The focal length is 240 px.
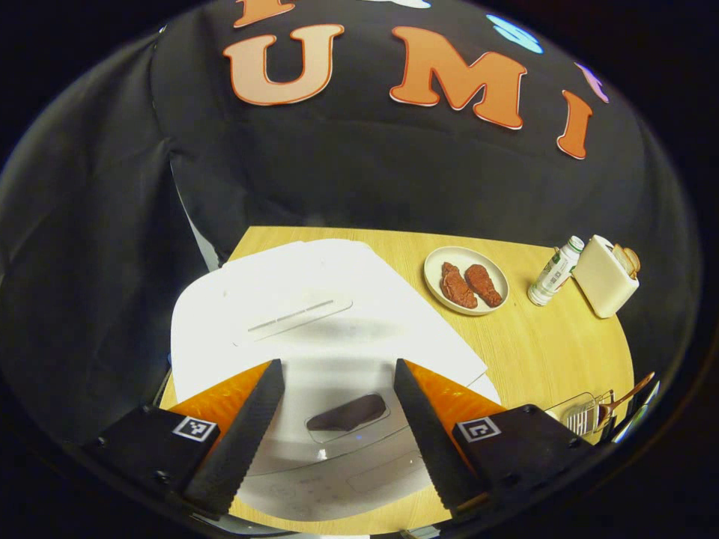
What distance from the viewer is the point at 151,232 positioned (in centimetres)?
52.8

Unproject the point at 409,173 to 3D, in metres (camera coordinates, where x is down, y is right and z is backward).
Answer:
(-0.283, 0.134, -0.568)

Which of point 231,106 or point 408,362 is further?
point 231,106

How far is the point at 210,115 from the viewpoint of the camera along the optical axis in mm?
455

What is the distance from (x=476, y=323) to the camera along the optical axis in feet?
1.32

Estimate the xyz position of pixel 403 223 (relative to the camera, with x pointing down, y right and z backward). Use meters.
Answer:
(-0.155, 0.132, -0.693)

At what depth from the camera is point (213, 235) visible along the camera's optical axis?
79.6 centimetres

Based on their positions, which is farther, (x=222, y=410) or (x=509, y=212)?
(x=509, y=212)

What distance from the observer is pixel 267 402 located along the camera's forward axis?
0.371 feet

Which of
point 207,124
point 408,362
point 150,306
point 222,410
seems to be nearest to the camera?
point 222,410

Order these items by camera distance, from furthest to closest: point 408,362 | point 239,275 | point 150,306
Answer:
point 150,306 > point 239,275 > point 408,362

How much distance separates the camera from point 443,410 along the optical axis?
0.09 meters

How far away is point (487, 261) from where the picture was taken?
0.51 meters

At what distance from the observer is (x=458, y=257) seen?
53.5cm

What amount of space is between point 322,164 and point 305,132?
11.1cm

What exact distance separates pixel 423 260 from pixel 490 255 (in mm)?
207

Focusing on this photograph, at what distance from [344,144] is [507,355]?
635 mm

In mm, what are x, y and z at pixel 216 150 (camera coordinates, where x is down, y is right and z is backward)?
(-419, -430, -550)

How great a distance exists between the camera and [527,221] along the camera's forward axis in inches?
24.33

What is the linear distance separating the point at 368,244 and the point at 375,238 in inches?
1.55

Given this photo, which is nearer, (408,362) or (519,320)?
(408,362)

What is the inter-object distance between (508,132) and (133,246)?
1.10 m

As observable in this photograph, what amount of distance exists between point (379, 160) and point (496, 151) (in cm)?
32.3
